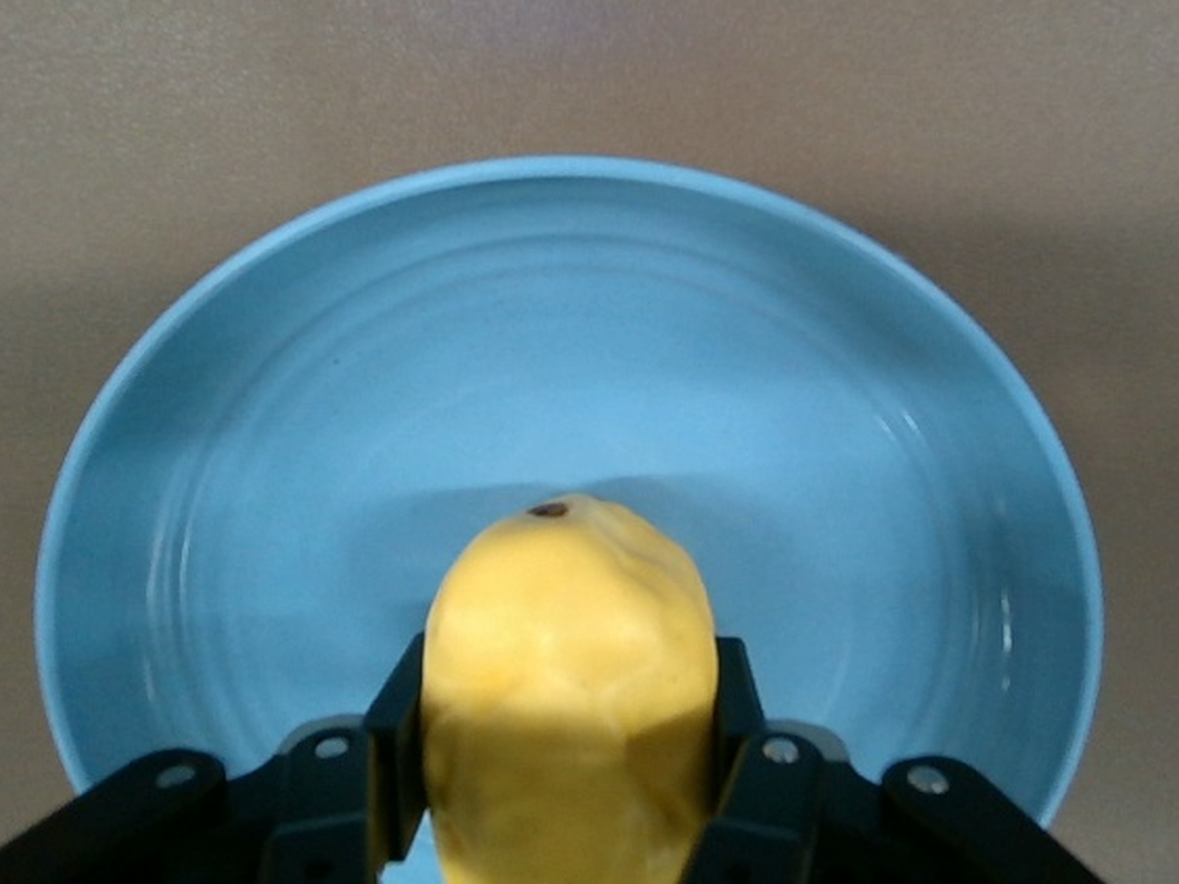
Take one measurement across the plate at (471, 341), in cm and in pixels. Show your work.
Real size ≈ 17.8 cm
Opposite edges: (66, 462), (1081, 498)
Apparent size = √((1081 - 66)² + (498 - 462)²) = 1016 px
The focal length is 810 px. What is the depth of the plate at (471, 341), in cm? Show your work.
Depth = focal length · real size / apparent size = 810 · 17.8 / 1016 = 14.2 cm
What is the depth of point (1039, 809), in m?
0.154
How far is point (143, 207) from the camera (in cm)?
15.0
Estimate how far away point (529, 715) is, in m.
0.120
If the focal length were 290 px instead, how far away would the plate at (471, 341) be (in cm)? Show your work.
Depth = focal length · real size / apparent size = 290 · 17.8 / 1016 = 5.1 cm
